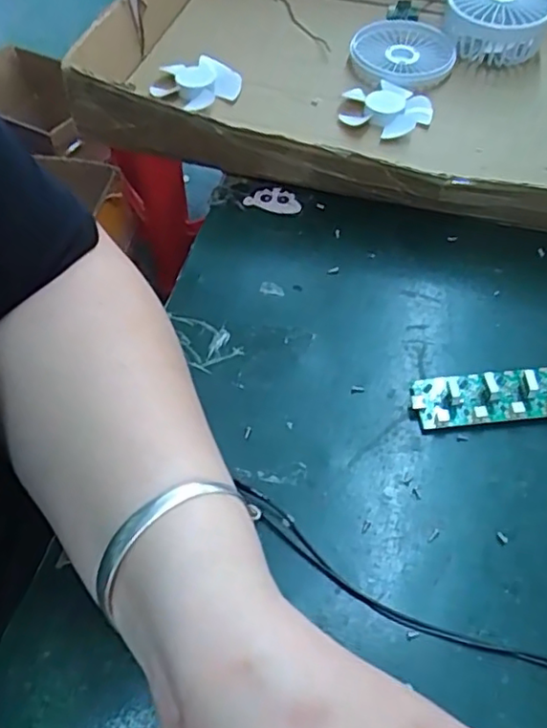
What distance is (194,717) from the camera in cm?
16.7

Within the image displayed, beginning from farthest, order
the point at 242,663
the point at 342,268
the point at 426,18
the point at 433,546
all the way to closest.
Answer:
the point at 426,18, the point at 342,268, the point at 433,546, the point at 242,663

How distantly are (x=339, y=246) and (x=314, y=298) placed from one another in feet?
0.17

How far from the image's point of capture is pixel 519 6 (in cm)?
51.9

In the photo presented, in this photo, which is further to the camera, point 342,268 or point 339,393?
point 342,268

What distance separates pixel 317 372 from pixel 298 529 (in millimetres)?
92

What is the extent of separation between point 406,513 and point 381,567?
0.03m

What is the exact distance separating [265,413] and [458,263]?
16.7cm

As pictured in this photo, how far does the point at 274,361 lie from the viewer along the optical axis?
1.166 feet

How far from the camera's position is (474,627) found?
26.6 centimetres

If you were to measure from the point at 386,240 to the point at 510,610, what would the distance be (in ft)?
0.79

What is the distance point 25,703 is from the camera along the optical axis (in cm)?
25.2

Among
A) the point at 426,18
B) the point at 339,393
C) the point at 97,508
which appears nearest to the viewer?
the point at 97,508

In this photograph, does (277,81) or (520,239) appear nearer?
(520,239)

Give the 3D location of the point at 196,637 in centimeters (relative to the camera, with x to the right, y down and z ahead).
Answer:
(-2.1, 7.6, 17.6)

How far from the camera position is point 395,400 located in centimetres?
33.7

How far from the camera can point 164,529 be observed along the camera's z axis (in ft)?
0.66

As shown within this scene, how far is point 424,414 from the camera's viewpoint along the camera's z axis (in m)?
0.33

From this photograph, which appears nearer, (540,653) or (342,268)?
(540,653)

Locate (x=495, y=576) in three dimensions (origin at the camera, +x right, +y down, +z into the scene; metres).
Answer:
(0.100, 0.095, 0.280)

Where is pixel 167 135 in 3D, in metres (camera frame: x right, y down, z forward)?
(-0.073, -0.159, 0.432)

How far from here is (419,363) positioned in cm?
35.1

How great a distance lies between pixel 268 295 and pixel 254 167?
108 mm
